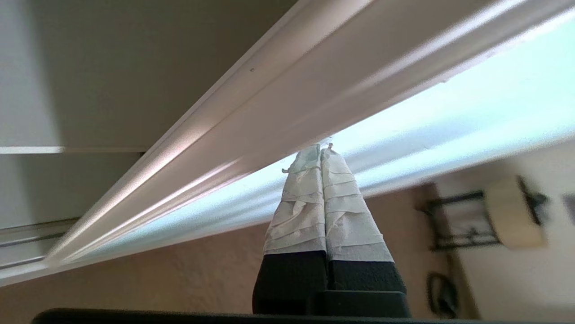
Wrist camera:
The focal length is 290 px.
What depth does the camera see pixel 226,307 at?

Maybe 89.3 cm.

Depth to pixel 194,278, please.

85.2 cm, roughly.

Report the depth value at pixel 207,241.

About 91.4 cm.

